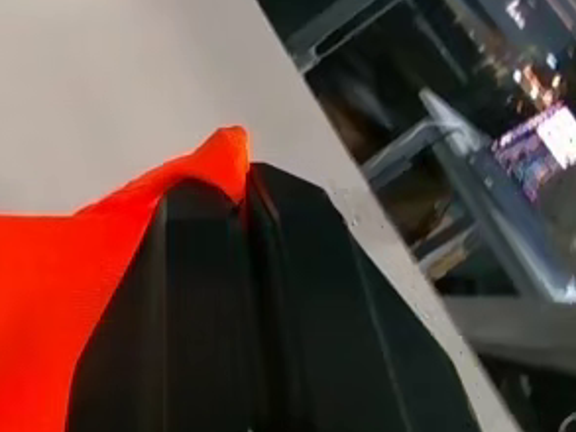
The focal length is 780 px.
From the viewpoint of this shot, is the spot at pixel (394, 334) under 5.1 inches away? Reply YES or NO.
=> YES
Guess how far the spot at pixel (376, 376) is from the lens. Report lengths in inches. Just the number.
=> 2.6
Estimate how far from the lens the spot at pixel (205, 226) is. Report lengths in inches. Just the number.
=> 3.1
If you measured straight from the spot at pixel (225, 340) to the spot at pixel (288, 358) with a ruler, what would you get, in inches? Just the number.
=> 0.2
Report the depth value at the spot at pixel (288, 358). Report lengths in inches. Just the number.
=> 2.6
